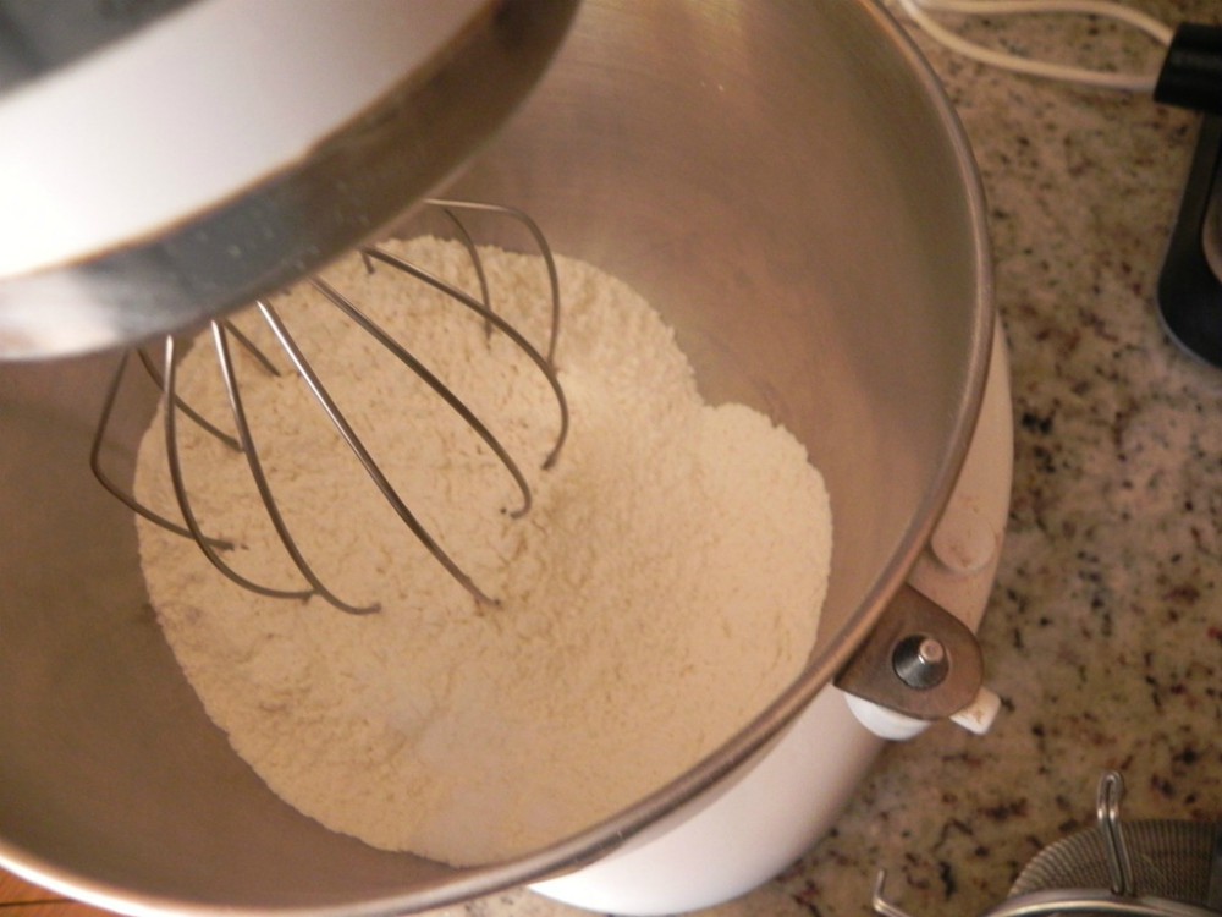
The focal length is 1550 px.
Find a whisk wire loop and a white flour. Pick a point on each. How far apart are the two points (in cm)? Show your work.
Whisk wire loop: at (332, 410), depth ≈ 32.2 cm
White flour: at (572, 577), depth ≈ 40.2 cm
Difference across the image ≈ 6.3 cm
Depth difference = 40.2 − 32.2 = 8.0 cm
Straight-line distance = √(difference across the image² + depth difference²) = √(6.3² + 8.0²) = 10.2 cm
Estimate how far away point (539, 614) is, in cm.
39.8
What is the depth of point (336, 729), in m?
0.385
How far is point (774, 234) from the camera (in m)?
0.393
